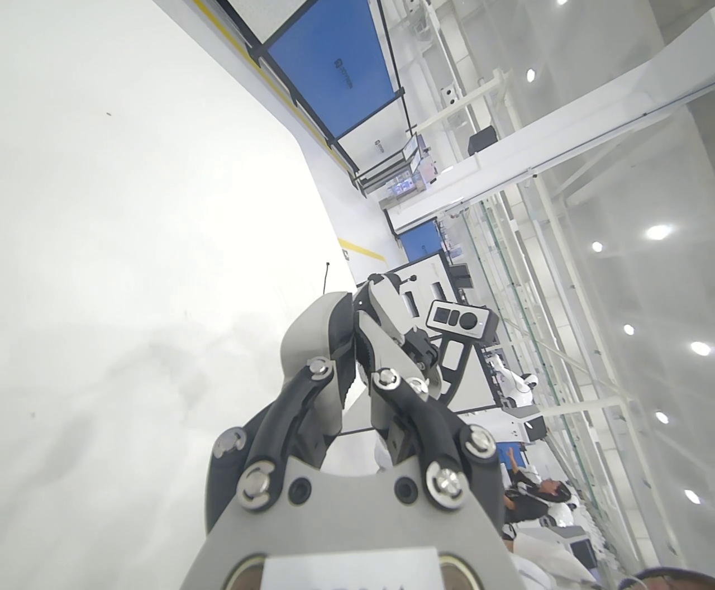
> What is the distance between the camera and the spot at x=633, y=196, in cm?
About 288.3 cm.
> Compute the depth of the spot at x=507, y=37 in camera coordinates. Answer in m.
I'd say 3.572 m.
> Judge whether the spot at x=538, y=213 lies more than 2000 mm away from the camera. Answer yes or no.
Yes
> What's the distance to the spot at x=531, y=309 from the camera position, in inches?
Close to 173.7 in.
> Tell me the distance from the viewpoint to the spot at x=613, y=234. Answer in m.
Roughly 3.267 m.
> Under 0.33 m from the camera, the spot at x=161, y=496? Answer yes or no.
Yes
